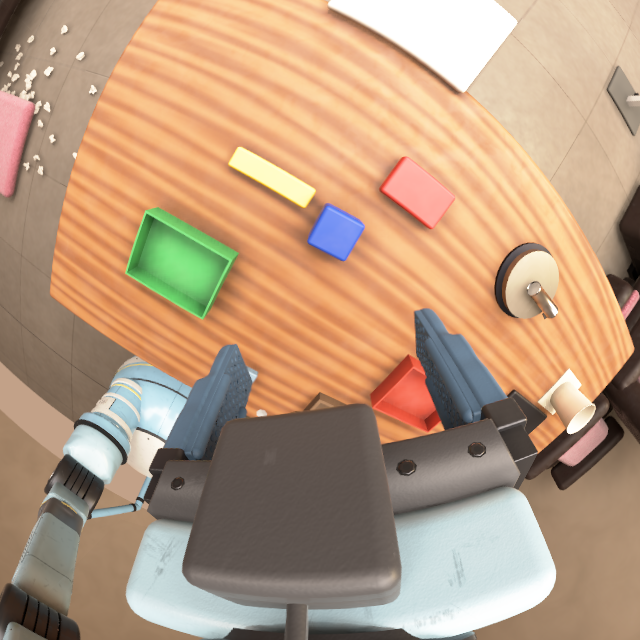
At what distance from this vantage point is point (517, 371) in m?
0.502

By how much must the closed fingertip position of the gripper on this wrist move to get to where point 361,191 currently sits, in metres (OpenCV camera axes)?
(0.050, -0.185, 0.204)

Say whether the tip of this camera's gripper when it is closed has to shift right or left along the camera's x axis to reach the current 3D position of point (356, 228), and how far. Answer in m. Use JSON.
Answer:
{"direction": "right", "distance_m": 0.040}

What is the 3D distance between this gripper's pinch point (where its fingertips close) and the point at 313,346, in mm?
316

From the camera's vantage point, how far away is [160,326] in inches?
18.01

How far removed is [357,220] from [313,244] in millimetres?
61

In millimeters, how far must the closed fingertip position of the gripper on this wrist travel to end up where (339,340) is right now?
311

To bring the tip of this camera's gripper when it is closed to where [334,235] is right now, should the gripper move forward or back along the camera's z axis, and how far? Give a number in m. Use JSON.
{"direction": "forward", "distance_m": 0.188}

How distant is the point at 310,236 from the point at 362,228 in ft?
0.209

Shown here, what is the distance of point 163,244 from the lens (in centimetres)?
38.9

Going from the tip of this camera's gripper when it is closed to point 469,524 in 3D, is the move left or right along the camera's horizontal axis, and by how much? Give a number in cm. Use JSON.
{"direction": "right", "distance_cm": 2.5}

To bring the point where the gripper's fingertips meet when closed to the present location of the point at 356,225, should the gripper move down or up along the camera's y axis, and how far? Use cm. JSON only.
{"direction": "up", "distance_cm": 12.9}

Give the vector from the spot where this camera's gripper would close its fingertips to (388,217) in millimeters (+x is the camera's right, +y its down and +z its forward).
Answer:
(89, -155, 219)

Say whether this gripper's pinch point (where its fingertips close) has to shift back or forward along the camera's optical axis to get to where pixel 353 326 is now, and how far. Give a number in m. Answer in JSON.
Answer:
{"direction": "forward", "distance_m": 0.297}

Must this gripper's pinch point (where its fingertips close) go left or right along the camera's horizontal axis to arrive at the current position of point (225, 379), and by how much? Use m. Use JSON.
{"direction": "left", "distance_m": 0.048}

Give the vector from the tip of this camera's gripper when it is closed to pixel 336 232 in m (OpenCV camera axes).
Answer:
(0.016, -0.121, 0.187)

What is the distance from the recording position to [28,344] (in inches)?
58.64

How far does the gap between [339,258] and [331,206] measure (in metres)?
0.065

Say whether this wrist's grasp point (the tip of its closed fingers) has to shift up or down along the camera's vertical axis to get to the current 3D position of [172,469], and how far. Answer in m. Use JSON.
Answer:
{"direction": "down", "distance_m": 0.028}

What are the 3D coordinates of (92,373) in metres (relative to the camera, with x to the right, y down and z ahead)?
(-1.559, 0.367, 1.576)
